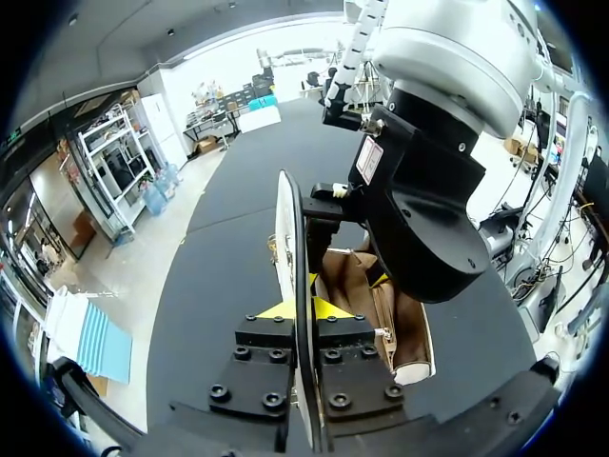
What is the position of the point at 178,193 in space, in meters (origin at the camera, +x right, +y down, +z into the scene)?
(-2.161, -0.559, 2.945)

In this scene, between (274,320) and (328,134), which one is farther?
(328,134)

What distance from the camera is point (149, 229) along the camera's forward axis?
231.7 cm

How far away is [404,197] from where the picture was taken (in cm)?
9.9

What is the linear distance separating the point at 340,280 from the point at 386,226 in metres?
0.187

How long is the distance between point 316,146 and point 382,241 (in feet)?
2.489

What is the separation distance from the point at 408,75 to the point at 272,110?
1.484 meters

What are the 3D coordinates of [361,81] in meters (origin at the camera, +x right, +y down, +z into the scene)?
(1.385, -3.537, 3.848)

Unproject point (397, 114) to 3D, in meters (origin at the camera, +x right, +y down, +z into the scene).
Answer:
(0.056, -0.067, 0.099)

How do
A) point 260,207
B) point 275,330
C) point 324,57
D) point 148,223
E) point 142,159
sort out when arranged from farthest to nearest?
1. point 142,159
2. point 148,223
3. point 324,57
4. point 260,207
5. point 275,330

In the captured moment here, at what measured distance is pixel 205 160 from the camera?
12.969ft

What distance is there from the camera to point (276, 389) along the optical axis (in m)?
0.050

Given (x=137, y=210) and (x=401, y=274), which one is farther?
(x=137, y=210)

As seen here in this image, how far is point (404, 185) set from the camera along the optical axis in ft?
0.326

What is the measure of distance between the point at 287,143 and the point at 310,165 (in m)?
0.304

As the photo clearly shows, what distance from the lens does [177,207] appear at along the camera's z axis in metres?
2.574

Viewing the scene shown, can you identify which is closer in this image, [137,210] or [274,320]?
[274,320]

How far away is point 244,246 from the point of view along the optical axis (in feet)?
1.431

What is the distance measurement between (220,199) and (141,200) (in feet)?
11.598

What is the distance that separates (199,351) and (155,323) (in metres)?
0.152

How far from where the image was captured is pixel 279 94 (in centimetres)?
424.7

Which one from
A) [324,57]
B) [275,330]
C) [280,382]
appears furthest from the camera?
[324,57]

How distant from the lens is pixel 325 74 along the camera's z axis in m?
3.955
